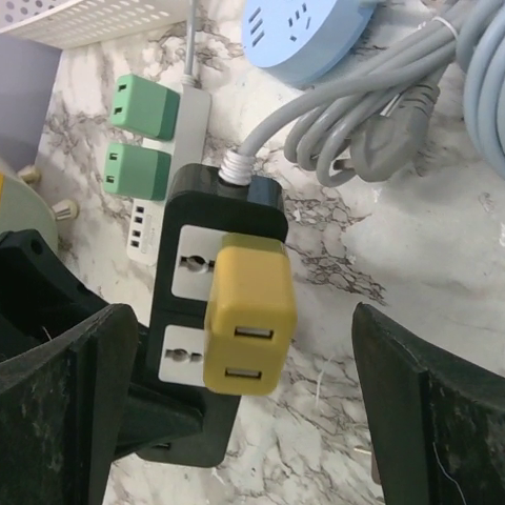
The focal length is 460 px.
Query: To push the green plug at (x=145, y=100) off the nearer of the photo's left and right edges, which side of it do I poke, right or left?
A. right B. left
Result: A.
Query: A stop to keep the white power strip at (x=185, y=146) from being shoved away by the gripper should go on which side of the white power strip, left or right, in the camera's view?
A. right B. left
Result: B.
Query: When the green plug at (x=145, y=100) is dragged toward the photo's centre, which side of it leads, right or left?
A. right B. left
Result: A.
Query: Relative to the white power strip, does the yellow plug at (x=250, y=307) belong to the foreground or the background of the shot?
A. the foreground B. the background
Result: A.
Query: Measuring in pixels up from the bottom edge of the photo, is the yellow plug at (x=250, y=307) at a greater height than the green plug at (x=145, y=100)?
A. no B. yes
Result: A.
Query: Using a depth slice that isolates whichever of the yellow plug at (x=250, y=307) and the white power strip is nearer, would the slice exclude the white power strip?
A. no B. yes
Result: B.
